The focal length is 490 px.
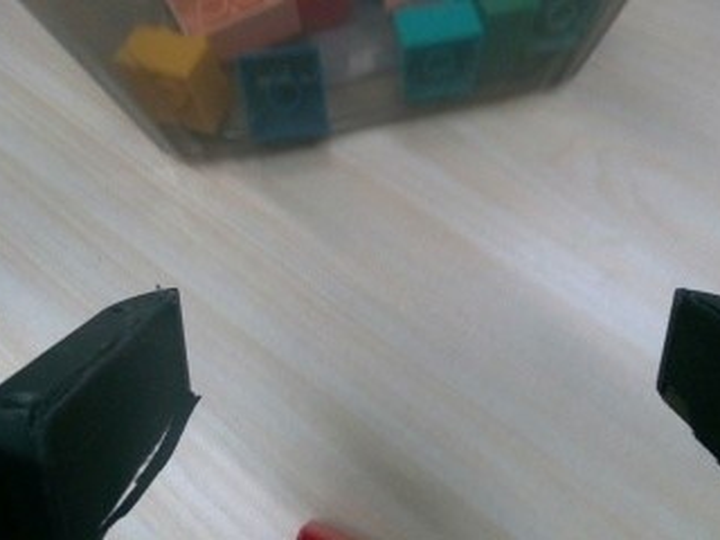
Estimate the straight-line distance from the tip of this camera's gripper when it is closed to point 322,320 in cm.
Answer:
8.0

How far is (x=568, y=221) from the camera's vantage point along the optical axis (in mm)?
196

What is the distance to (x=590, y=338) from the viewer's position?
0.179m

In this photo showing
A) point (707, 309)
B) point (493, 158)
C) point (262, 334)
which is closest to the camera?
point (707, 309)

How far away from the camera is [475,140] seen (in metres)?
0.211

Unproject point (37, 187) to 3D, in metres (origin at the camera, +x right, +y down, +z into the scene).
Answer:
(-0.136, -0.035, 0.211)

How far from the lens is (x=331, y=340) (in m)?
0.183

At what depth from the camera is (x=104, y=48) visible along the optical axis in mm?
140

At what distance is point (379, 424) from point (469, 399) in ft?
0.109

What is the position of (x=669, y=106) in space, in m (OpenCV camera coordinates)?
(0.140, -0.074, 0.214)

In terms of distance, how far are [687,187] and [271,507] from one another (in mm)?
206

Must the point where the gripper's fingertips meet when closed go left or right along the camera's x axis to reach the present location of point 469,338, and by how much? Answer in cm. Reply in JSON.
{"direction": "right", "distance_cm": 2.7}

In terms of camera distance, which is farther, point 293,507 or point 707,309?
point 293,507

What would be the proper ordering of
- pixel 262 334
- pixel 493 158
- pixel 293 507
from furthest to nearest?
pixel 493 158, pixel 262 334, pixel 293 507

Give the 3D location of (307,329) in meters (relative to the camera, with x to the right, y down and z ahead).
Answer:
(-0.020, 0.022, 0.185)

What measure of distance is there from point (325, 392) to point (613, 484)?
0.103 metres

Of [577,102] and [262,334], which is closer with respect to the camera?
[262,334]

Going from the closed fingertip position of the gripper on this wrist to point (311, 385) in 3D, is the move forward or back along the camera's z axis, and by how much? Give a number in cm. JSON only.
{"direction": "forward", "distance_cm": 6.5}

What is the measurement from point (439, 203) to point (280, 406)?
0.101 m

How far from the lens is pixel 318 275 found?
192 mm

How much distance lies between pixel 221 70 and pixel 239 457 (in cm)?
12.9

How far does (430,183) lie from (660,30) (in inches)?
5.65

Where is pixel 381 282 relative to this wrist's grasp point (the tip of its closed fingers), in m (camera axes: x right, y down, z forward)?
(-0.005, -0.002, 0.078)

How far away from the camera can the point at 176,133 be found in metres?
0.187

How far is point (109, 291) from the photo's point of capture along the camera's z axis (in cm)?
19.3

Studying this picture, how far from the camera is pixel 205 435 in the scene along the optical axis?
0.566 ft

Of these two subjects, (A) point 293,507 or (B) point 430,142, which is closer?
(A) point 293,507
